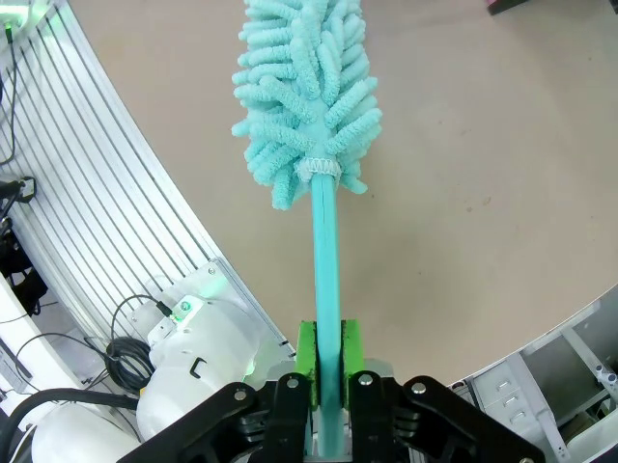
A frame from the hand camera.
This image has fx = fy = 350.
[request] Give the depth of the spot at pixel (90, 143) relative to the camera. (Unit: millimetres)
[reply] 506 millimetres.
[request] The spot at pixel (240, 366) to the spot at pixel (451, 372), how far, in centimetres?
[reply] 31.8 centimetres.
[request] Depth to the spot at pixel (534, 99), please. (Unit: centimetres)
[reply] 30.0 centimetres.
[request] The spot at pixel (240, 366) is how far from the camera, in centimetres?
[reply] 51.8 centimetres.
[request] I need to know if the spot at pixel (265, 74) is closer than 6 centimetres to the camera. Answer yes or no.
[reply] No.
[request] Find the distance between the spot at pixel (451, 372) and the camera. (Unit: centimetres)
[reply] 43.5 centimetres.
